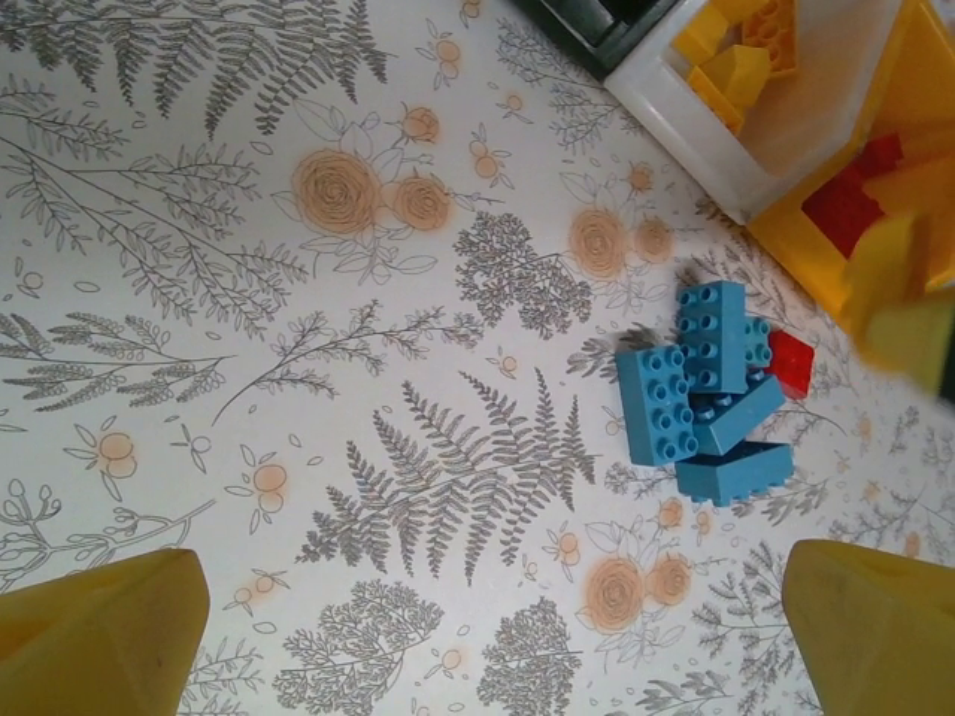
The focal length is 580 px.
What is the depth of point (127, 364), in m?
0.223
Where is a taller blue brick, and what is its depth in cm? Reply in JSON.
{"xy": [711, 324], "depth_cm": 32.7}
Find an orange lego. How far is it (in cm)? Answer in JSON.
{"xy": [770, 29], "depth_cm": 37.7}
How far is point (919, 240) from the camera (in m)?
0.226
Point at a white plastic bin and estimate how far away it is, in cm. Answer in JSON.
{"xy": [800, 123], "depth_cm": 33.9}
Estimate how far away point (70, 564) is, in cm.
21.0
